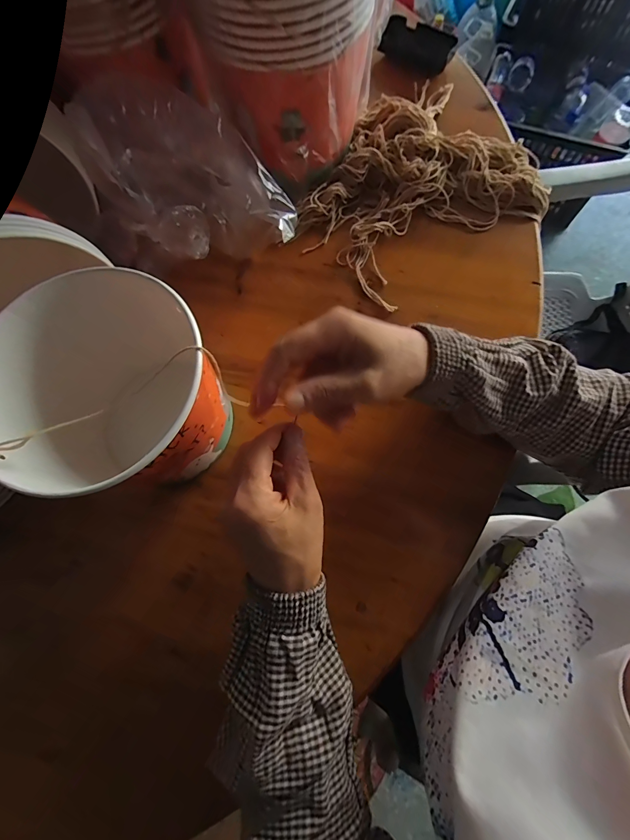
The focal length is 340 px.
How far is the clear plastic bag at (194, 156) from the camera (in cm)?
33.6
